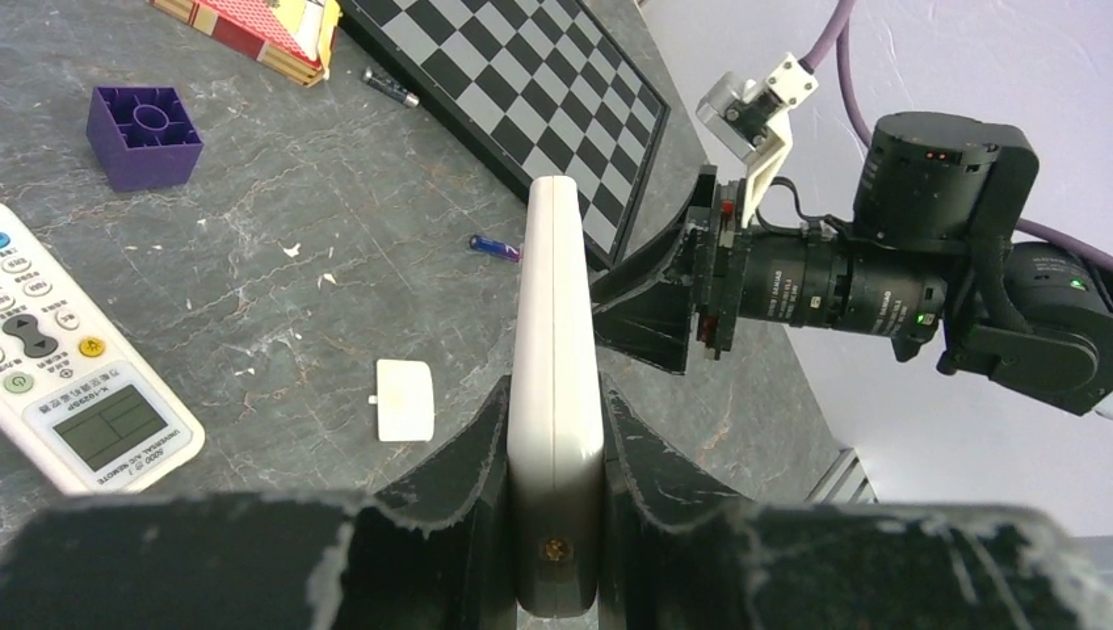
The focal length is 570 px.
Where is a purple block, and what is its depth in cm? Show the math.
Location: (141, 131)
Opposite edges: (88, 139), (200, 139)
Span in pixels = 200 - 88 = 112 px
Physical span ≈ 4.9 cm
Distance = focal length * physical span / span in pixels = 570 * 4.9 / 112 = 24.9 cm
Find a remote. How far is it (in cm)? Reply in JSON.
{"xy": [99, 423], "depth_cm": 22.2}
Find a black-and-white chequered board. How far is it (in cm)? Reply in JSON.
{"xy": [516, 68], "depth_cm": 50.3}
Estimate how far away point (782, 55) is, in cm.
73.1
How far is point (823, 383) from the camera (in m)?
0.76
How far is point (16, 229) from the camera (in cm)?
22.6
